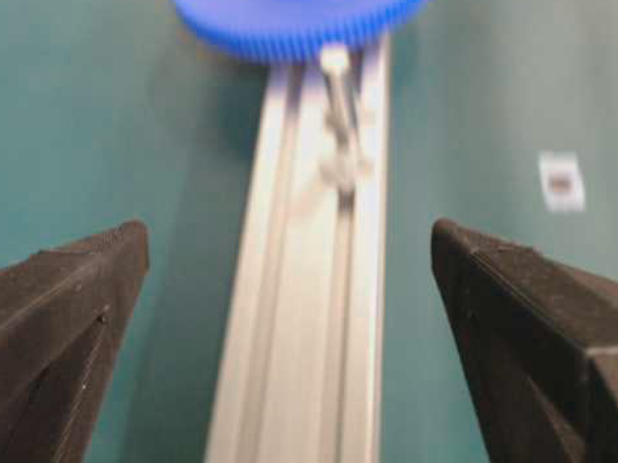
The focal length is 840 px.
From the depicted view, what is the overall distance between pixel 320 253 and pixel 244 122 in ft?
0.420

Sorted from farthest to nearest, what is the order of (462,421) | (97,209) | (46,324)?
(97,209)
(462,421)
(46,324)

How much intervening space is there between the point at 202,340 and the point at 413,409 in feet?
0.341

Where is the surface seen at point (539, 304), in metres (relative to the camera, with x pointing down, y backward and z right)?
(0.010, -0.111, 0.031)

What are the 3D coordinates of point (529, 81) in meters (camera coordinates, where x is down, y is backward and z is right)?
(-0.085, -0.474, 0.126)

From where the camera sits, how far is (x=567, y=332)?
0.330 ft

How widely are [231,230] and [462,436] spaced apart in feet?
0.528

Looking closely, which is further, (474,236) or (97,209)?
(97,209)

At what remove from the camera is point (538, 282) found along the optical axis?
12.0 cm

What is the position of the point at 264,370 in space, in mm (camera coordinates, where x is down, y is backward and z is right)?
(61, -366, -19)

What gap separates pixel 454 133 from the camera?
0.457 metres

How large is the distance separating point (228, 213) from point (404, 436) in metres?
0.157

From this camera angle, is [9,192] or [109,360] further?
[9,192]

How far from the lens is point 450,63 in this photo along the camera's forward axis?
0.496 m

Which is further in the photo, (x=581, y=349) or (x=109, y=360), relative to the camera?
(x=109, y=360)

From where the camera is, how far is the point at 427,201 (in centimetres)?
42.9

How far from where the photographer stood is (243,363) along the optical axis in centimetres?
36.4

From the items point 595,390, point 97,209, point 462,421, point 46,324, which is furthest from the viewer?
point 97,209

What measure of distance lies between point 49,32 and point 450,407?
0.407 meters

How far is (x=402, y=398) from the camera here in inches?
14.22

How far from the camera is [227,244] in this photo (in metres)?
0.428

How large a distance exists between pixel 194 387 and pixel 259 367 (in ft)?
0.108

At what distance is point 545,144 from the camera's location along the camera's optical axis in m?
0.440
